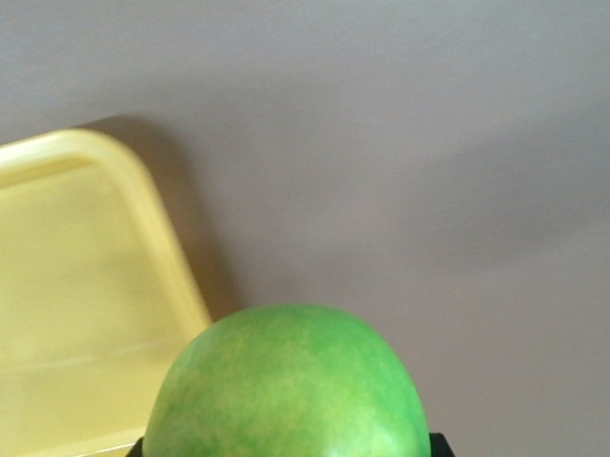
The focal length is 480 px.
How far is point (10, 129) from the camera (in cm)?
26.7
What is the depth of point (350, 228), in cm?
30.7
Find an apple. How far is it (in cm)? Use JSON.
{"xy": [287, 439], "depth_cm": 10.9}
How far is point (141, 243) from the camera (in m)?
0.298
